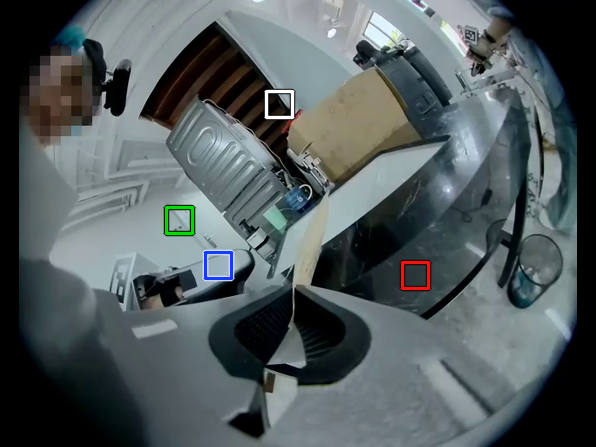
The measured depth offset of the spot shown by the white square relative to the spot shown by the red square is 1.5 m.
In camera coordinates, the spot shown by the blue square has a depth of 0.1 m.
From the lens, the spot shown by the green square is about 1.9 m away.
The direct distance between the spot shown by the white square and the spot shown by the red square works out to 2.4 m.
